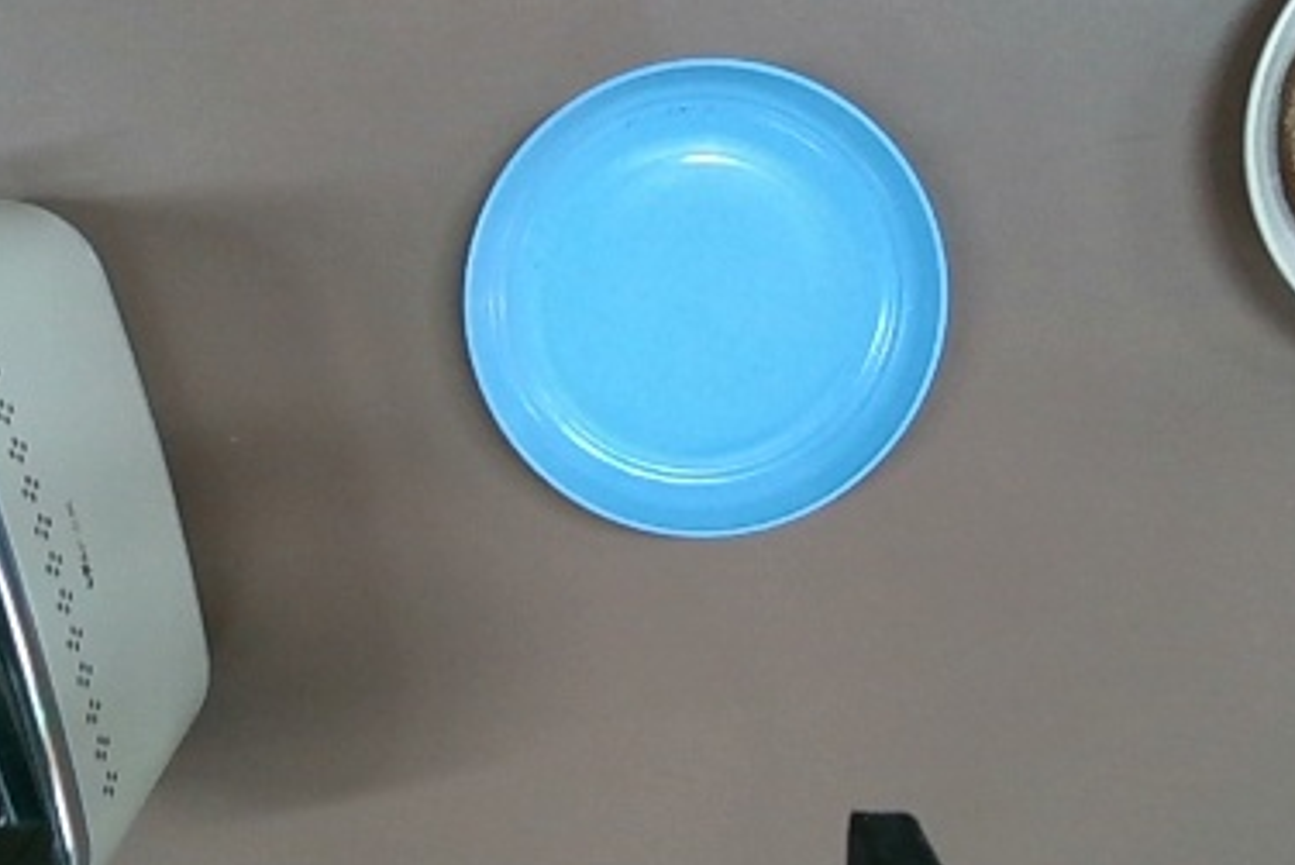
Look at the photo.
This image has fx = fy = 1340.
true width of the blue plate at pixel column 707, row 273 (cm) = 19.9
